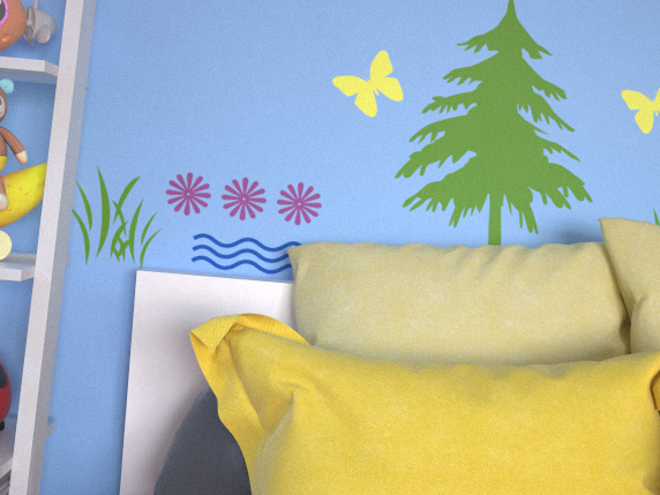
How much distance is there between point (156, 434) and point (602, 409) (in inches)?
33.0

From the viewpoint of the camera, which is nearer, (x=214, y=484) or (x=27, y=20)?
(x=214, y=484)

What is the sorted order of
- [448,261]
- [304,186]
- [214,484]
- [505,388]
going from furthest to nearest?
[304,186]
[448,261]
[214,484]
[505,388]

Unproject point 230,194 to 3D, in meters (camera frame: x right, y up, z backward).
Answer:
(-0.17, 0.09, -1.80)

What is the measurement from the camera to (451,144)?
5.85ft

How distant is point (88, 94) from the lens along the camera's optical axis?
1.79 meters

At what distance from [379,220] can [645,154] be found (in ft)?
1.59

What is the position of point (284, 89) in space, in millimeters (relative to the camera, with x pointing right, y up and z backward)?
(-79, 275, -1783)

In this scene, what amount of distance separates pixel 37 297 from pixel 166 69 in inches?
18.5

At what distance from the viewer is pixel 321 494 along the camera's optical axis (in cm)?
115

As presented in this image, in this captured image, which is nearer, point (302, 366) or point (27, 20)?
point (302, 366)

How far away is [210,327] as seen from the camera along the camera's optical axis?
4.39 ft

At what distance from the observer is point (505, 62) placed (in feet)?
5.81

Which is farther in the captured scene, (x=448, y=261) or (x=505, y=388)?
(x=448, y=261)

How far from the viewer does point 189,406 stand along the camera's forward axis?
174cm

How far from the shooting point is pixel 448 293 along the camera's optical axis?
151 centimetres

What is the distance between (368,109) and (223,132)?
0.84ft

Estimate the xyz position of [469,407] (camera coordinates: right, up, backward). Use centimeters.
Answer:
(16, -19, -118)

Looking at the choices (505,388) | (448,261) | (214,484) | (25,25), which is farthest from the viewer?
(25,25)

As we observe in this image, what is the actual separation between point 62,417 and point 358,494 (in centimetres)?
85

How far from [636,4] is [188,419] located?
1036 millimetres

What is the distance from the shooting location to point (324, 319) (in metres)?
1.57

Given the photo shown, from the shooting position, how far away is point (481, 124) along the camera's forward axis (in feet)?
5.84
